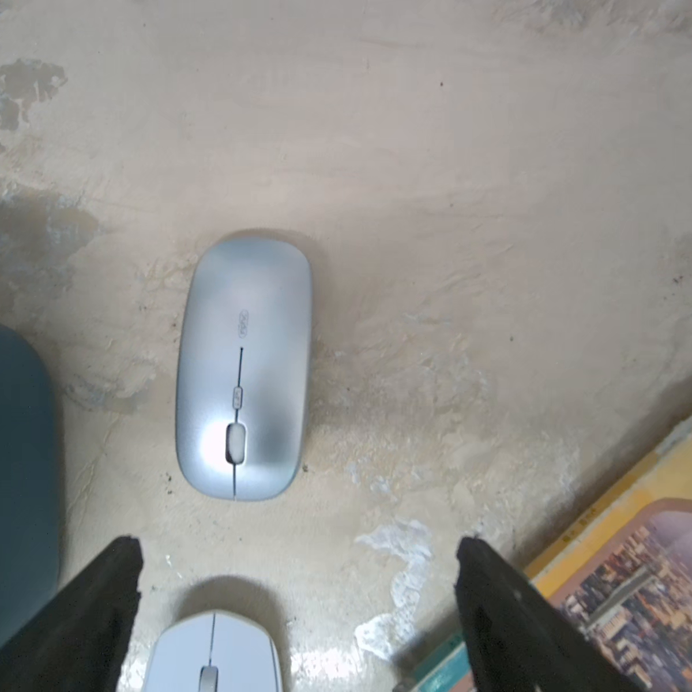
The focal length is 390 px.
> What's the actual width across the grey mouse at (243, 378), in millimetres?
55 millimetres
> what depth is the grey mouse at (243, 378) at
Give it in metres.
0.163 metres
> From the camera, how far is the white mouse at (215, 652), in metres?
0.155 metres
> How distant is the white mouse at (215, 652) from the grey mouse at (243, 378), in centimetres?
10.2 centimetres
